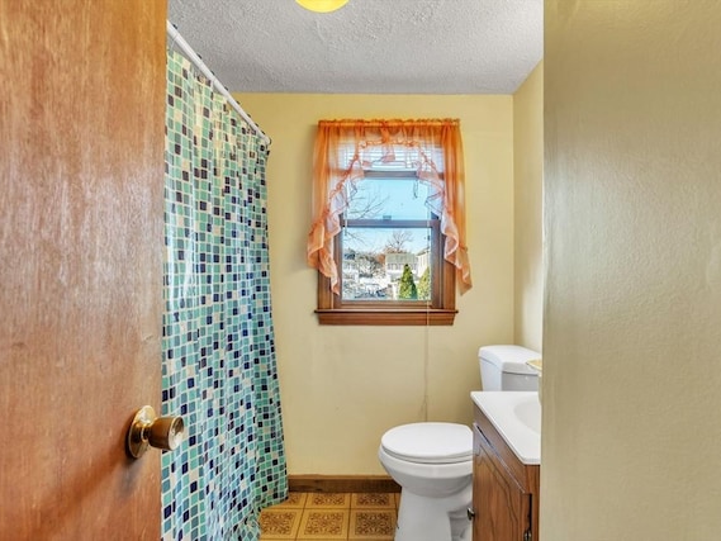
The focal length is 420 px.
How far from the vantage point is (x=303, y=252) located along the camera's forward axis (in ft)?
7.80

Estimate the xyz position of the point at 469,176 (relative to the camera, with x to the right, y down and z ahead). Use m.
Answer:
(0.61, -0.53, 2.37)

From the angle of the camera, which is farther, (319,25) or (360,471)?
(360,471)

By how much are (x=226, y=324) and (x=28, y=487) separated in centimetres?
131

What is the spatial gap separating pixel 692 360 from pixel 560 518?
0.50 metres

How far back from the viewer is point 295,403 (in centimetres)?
239

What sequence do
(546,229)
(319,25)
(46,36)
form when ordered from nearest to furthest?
(46,36)
(546,229)
(319,25)

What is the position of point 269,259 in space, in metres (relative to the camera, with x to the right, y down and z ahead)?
(-0.51, -0.06, 2.35)

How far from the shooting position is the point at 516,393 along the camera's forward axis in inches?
59.4

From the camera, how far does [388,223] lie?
2.38 m

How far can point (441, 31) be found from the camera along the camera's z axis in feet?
5.76

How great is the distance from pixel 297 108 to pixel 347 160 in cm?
43

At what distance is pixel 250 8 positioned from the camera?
1.62 meters

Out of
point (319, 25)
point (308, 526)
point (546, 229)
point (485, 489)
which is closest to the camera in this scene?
point (546, 229)

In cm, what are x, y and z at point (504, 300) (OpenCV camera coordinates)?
(81, 17, 237)

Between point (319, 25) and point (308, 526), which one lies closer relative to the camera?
point (319, 25)

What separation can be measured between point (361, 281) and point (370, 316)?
203 millimetres

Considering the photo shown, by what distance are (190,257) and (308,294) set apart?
1041 millimetres

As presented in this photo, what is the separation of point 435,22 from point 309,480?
235 centimetres

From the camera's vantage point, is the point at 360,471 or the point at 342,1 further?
the point at 360,471

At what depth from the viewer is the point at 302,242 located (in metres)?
2.38

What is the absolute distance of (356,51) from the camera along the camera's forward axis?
1.92m

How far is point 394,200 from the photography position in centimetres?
238
